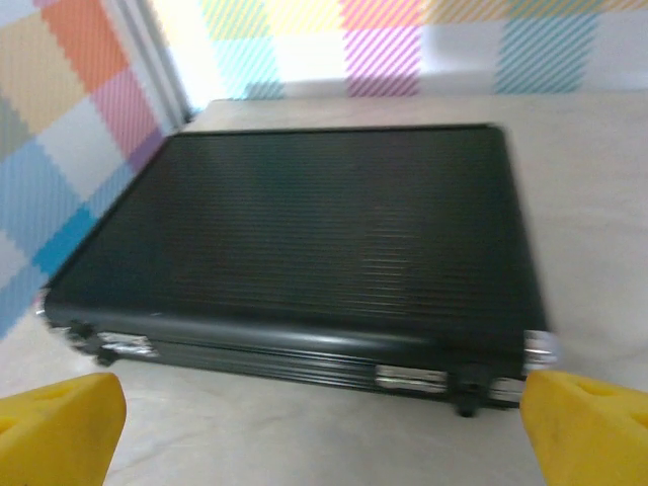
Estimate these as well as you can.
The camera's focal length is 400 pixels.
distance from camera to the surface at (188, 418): 9.6 in
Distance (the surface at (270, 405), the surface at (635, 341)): 8.7 in
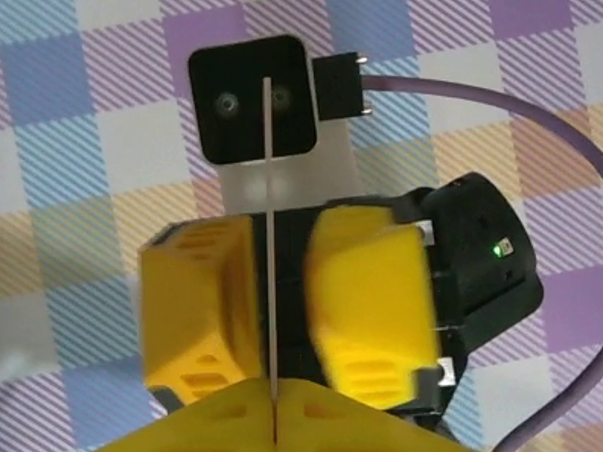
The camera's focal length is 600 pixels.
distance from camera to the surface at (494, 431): 27.5 in
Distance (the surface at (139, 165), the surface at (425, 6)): 14.1 in
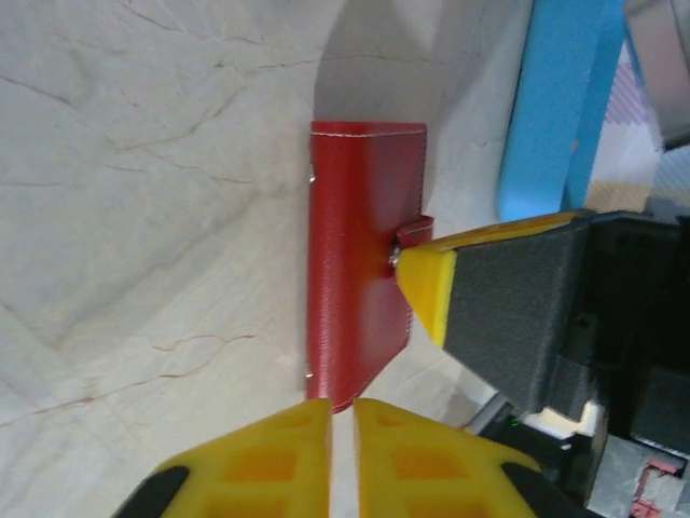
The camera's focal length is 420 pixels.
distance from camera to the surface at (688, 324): 4.1 in
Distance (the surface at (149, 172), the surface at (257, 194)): 1.4 in
